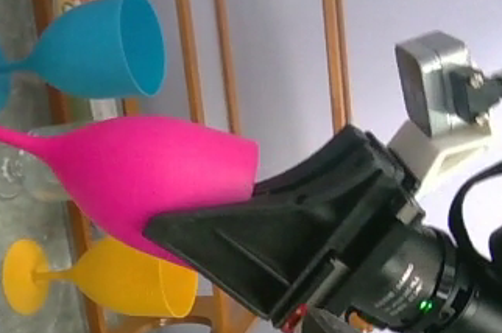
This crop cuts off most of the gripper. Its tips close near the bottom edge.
Operator: how far to the blue cup at column 102, row 50 from the fingertips
Robot: 35.9 cm.
